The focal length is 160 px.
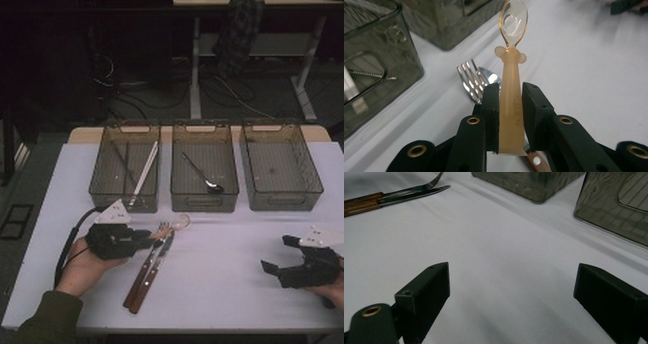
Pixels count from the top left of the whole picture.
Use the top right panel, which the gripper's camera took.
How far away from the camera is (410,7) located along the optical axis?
0.168 meters

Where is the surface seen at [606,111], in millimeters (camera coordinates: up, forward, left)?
(-29, 171, -123)

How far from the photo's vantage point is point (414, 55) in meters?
0.145

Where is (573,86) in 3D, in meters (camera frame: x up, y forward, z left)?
(0.000, 0.186, -0.093)

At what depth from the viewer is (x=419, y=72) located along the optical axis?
6.33 inches

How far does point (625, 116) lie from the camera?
0.171 metres

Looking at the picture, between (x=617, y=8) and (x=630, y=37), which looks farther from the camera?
(x=630, y=37)

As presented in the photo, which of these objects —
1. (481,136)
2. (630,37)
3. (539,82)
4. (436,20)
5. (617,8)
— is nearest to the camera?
(481,136)

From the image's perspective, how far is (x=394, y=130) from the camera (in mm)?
137

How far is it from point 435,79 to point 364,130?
75mm

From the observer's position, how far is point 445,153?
64mm

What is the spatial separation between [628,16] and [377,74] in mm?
416

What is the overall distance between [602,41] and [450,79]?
0.780 feet

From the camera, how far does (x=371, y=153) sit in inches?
4.92

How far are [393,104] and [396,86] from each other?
0.064ft

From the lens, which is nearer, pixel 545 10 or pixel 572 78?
pixel 572 78

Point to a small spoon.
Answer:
[512, 68]

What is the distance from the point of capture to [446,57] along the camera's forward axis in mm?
189
